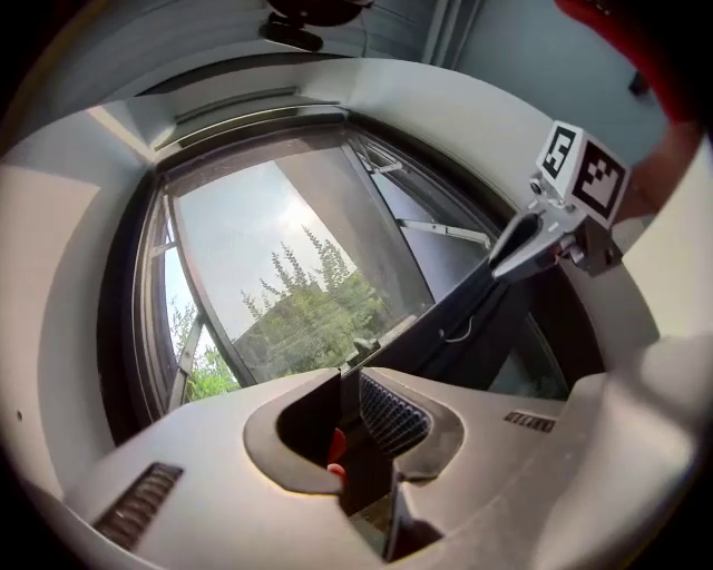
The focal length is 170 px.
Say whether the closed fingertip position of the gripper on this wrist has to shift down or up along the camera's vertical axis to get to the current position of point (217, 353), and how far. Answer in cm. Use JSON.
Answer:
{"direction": "down", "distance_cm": 12.5}

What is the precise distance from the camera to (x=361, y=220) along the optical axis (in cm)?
59.1

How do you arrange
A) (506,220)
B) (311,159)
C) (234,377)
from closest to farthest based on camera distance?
(506,220)
(234,377)
(311,159)

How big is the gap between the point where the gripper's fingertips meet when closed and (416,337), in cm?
8.4

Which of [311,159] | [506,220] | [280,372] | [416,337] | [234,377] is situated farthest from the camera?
[311,159]

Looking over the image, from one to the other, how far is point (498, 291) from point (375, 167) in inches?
22.76

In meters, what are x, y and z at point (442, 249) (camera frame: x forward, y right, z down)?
(0.527, 0.300, -0.122)

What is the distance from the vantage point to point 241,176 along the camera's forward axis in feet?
1.471

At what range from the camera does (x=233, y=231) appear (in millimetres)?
432

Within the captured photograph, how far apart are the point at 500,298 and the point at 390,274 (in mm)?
408

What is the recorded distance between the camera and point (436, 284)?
2.058 ft

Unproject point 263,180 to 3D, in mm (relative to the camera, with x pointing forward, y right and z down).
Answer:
(478, -308, -357)

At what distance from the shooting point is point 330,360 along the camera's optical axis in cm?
49.3

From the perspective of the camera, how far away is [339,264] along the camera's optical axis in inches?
21.43

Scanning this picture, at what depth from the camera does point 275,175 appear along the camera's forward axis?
49.4 cm

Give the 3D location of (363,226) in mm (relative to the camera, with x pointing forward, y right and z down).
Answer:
(592, 34, -215)

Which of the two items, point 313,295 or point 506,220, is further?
point 313,295

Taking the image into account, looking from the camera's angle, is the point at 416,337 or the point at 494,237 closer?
the point at 416,337

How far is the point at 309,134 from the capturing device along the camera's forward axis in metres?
0.484

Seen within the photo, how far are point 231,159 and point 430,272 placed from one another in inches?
32.21

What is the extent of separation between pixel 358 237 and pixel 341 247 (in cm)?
7.5

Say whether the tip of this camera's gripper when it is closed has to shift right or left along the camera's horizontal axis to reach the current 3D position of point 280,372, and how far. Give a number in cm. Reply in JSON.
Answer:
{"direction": "left", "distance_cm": 22.4}

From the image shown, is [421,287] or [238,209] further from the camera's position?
[421,287]

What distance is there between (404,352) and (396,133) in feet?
2.030

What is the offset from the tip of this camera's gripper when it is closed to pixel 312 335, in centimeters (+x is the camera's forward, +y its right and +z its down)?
(37.2, -13.2, 9.6)

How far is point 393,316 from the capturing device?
0.597 metres

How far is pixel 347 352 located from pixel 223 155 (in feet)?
2.481
